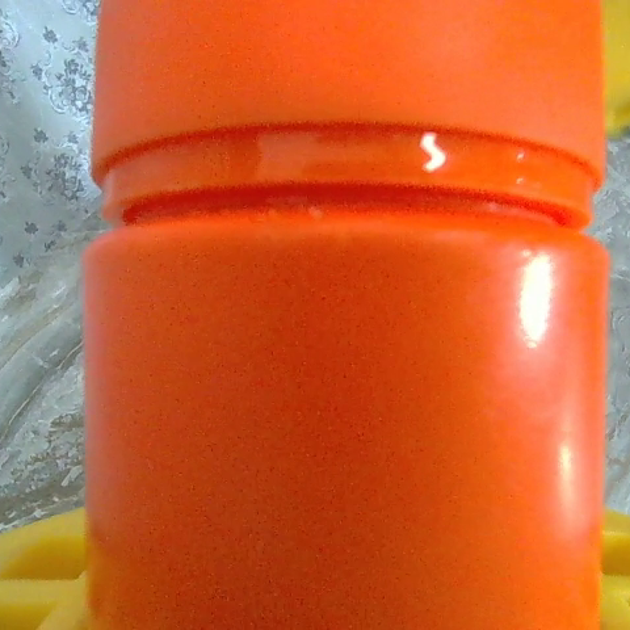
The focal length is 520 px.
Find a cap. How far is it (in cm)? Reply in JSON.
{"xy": [508, 71], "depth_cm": 4.7}
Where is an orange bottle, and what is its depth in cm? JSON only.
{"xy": [345, 281], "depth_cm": 4.5}
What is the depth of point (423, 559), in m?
0.047
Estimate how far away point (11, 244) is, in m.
0.484
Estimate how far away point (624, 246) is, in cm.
40.6
